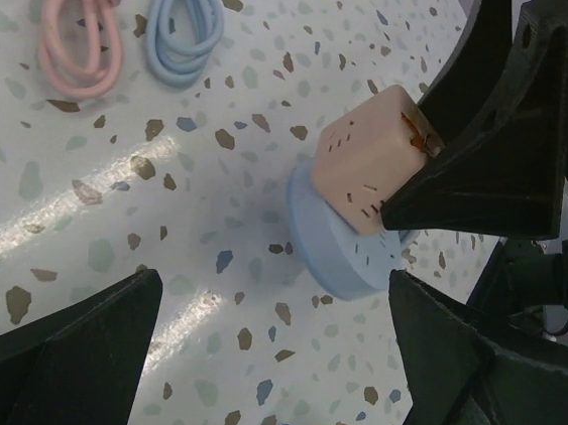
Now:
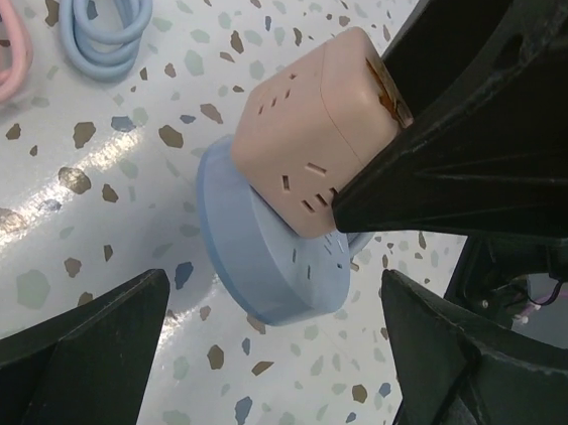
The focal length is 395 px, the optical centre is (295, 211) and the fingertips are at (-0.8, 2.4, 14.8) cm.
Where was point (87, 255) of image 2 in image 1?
[146, 232]
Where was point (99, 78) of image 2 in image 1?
[171, 83]
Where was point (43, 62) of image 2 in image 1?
[128, 67]
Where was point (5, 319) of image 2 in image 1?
[77, 278]
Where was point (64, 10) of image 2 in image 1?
[150, 25]
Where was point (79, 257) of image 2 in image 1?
[139, 233]
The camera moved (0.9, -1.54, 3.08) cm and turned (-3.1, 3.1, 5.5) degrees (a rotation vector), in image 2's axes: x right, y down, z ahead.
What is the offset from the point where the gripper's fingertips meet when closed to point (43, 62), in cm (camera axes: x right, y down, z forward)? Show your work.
Match in image 1: (128, 67)
Lens distortion: small
With the camera's turn undone = (128, 67) rotated by (3.1, -3.1, -5.5) degrees = (84, 57)
Disparity in x = 84 - 43 = 41 px
Pixels from centre = 84 - 295 = -211 px
Depth = (focal length * move right - pixels from centre * move ahead) / disparity = (395 * 0.9 - (-211) * 3.08) / 41 = (355.5 - (-649.88)) / 41 = 1005.38 / 41 = 24.5 cm
Right of the camera: about -15.8 cm
Down from the camera: about -9.4 cm
Offset = (right, down, depth) - fingertips = (-15.8, -9.4, 24.5) - (-0.8, 2.4, 14.8) = (-15.0, -11.8, 9.7) cm
Would the fingertips close on that exact spot? no
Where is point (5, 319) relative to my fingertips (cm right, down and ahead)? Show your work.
Match in image 1: (77, 278)
Lens distortion: small
With the camera's turn undone = (77, 278) rotated by (3.1, -3.1, -5.5) degrees = (57, 280)
Disparity in x = 57 - 5 = 52 px
Pixels from centre = 57 - 295 = -238 px
Depth = (focal length * move right - pixels from centre * move ahead) / disparity = (395 * 0.9 - (-238) * 3.08) / 52 = (355.5 - (-733.04)) / 52 = 1088.54 / 52 = 20.9 cm
Right of the camera: about -15.5 cm
Down from the camera: about 5.8 cm
Offset = (right, down, depth) - fingertips = (-15.5, 5.8, 20.9) - (-0.8, 2.4, 14.8) = (-14.7, 3.4, 6.1) cm
Would the fingertips close on that exact spot? no
